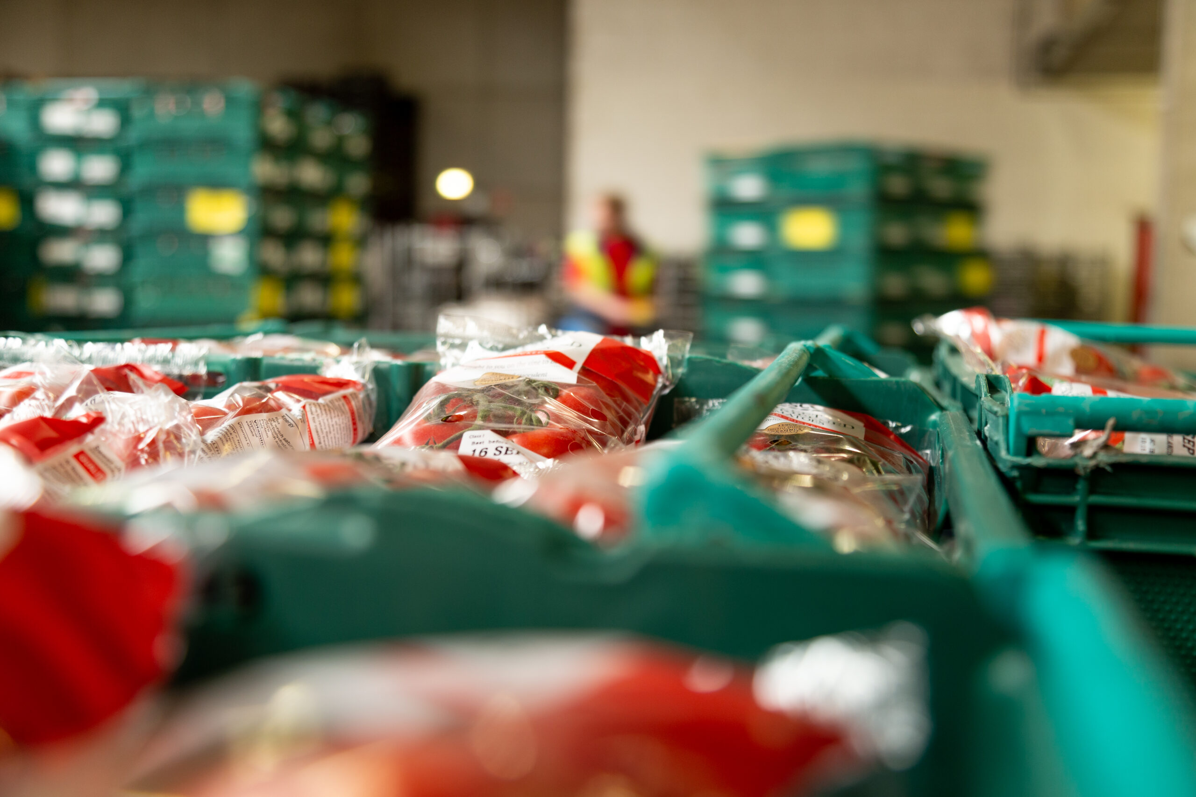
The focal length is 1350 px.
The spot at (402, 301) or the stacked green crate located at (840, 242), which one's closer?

The stacked green crate located at (840, 242), by the look of it.

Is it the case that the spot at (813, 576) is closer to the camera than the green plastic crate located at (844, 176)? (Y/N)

Y

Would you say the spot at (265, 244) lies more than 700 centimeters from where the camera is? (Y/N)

N

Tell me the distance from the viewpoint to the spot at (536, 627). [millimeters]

Roughly 921 millimeters.

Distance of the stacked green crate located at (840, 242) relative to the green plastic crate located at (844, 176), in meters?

It comes to 0.152 meters.

